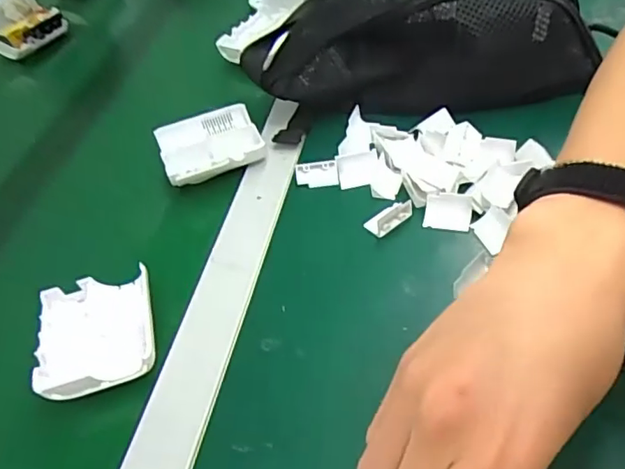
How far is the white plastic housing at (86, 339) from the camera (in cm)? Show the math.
Endpoints: (89, 276), (89, 395)
True span ≈ 7.4 cm
Span in the image = 395 - 276 = 119 px
Focal length ≈ 560 px
Depth = focal length * true span / span in the image = 560 * 7.4 / 119 = 34.8 cm
